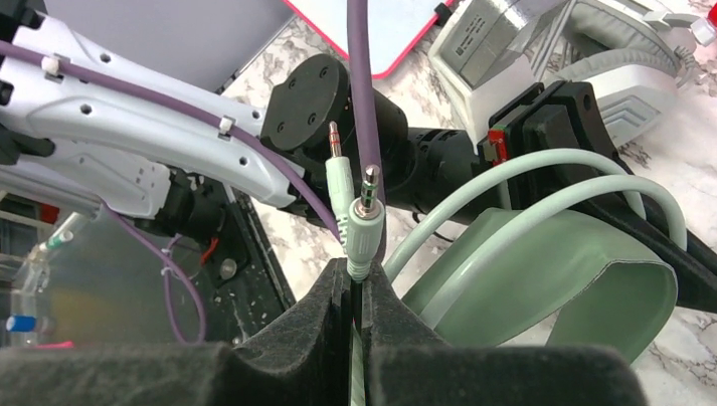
- Range to the spot at pixel (234, 376)?
A: 0.074 metres
B: 0.040 metres
- B
- What depth would a depth sensor at the camera report for the spot at pixel (715, 380)?
A: 0.194 metres
B: 0.765 metres
C: 0.484 metres
D: 0.306 metres
- D
- Tell me how far into the scene the spot at pixel (66, 236) sits, measured from the camera.
A: 0.270 metres
B: 0.489 metres
C: 0.883 metres
- C
